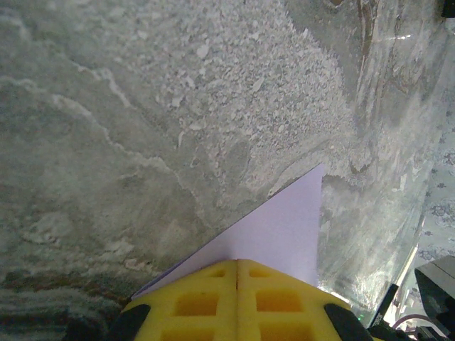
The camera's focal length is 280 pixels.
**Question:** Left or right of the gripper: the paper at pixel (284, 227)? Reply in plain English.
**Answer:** From the hand's current position, the paper at pixel (284, 227) is to the right.

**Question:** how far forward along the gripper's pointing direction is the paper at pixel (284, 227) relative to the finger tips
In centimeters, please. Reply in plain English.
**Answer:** Moving straight along its axis, the tool tip reaches the level of the paper at pixel (284, 227) after 2.8 cm.

